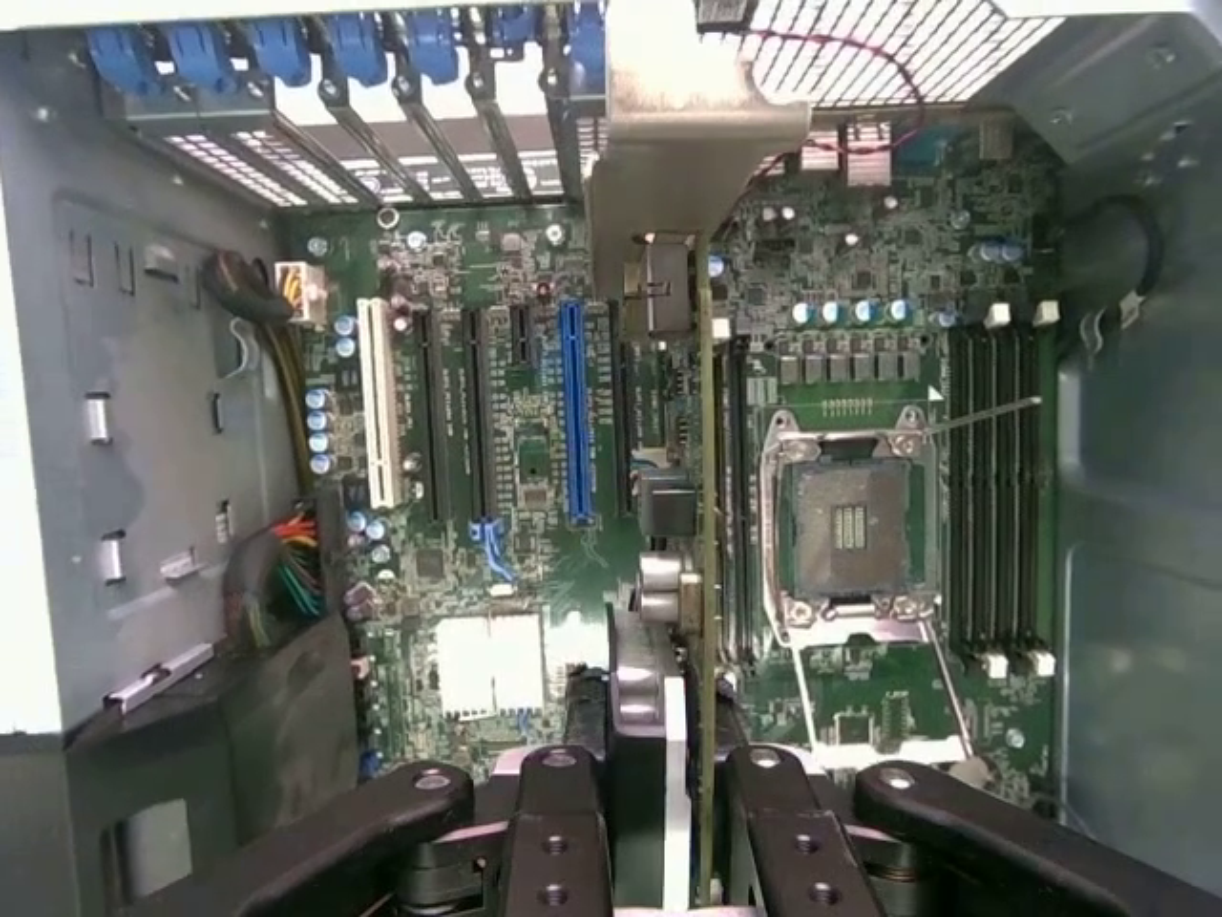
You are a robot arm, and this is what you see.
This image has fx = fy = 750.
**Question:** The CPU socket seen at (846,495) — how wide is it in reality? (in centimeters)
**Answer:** 7.6 cm

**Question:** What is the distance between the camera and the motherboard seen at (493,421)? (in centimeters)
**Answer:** 32.0 cm

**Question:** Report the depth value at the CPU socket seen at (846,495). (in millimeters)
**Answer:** 322 mm

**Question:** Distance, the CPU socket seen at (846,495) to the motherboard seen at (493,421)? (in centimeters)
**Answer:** 15.4 cm

